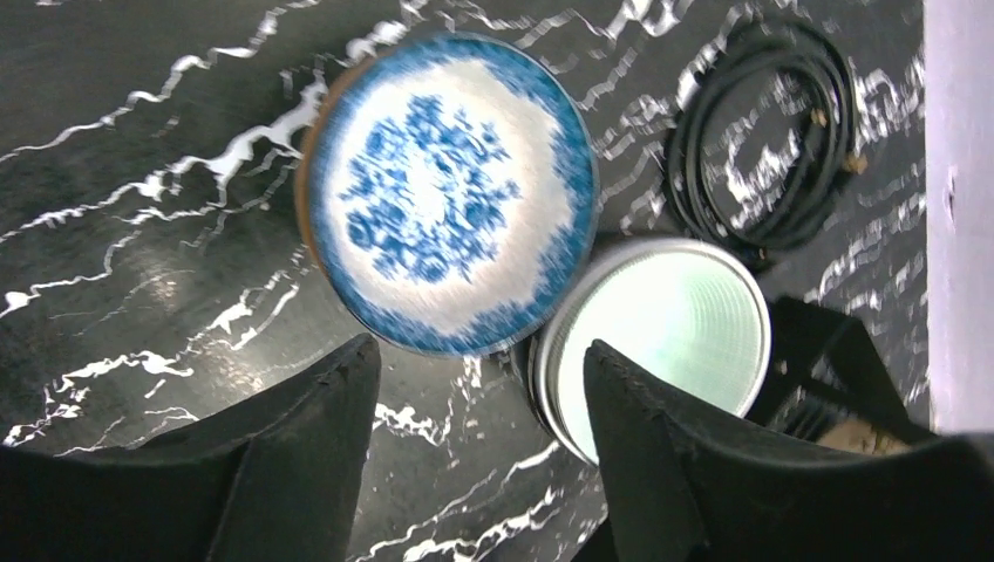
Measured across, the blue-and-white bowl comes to 11.6 cm.
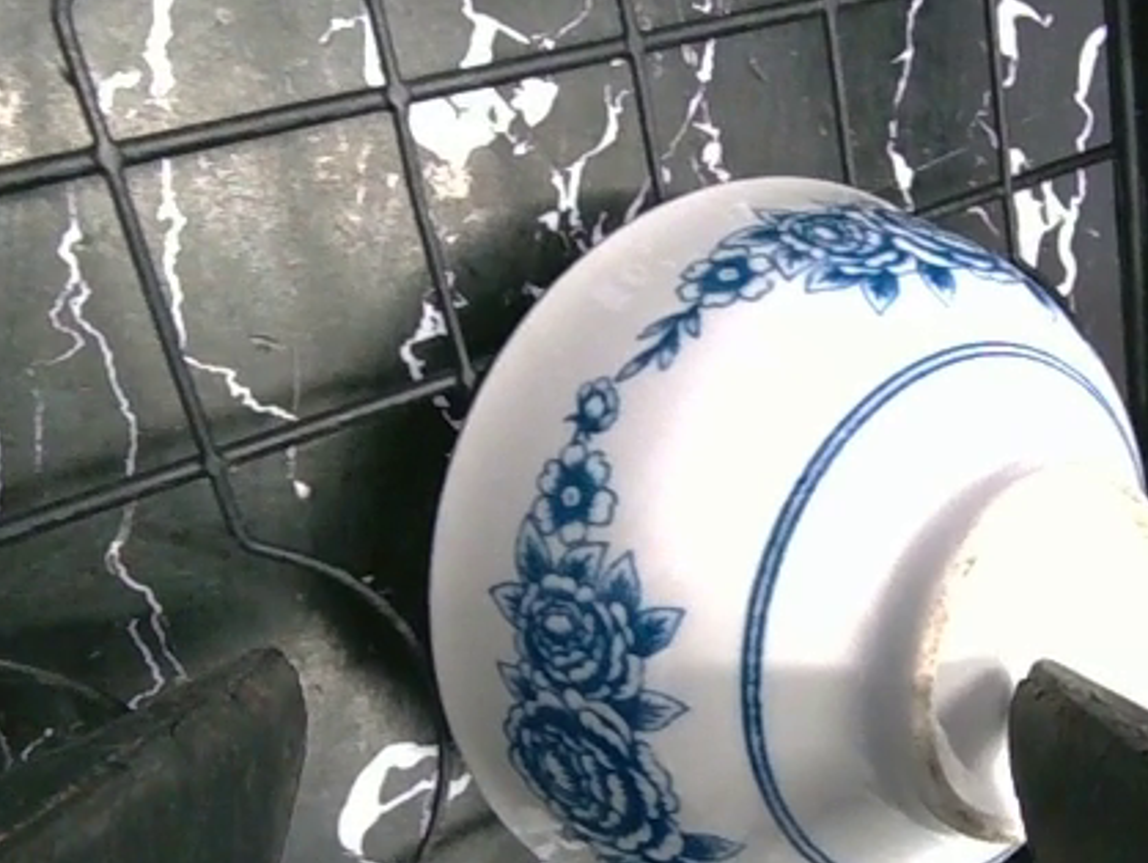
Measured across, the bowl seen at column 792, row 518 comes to 10.2 cm.
